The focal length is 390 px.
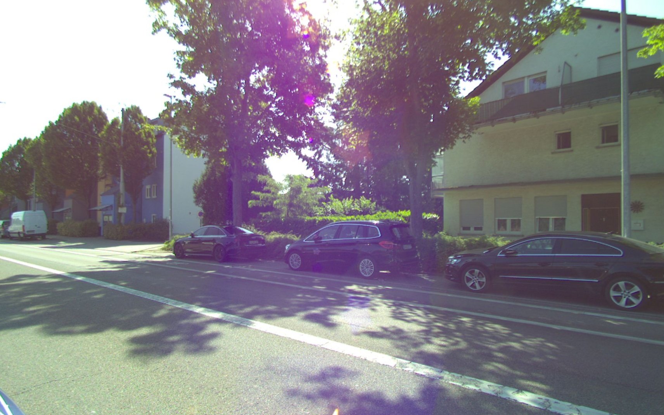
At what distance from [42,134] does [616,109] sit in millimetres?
44857

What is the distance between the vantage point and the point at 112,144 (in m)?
32.4

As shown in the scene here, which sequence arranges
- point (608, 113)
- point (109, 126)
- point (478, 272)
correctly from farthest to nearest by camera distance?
point (109, 126) > point (608, 113) > point (478, 272)

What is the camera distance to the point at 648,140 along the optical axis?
1512cm

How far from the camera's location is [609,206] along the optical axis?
15920mm

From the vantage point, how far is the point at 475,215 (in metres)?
19.9

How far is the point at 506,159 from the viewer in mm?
18833

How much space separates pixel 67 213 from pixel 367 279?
44138 millimetres

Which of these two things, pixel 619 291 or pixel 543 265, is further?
pixel 543 265

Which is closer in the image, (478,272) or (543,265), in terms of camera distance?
(543,265)

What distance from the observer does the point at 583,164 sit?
16.6 metres

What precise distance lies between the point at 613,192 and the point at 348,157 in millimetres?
22255

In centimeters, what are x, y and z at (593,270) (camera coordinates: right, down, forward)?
(501, 118, 773)

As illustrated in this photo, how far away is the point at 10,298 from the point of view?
6.93 metres

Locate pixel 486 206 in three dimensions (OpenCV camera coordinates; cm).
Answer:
(754, -5, 1942)

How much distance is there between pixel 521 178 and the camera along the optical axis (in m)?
18.3

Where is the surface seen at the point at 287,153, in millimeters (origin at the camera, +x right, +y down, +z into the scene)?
(-2470, -2840, 21006)

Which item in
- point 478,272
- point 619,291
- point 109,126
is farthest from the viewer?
point 109,126

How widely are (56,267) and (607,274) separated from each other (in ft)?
48.2

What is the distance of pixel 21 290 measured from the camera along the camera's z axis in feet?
25.4

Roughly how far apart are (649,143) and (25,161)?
63874 mm

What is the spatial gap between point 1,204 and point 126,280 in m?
79.9

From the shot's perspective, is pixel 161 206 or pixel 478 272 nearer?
pixel 478 272
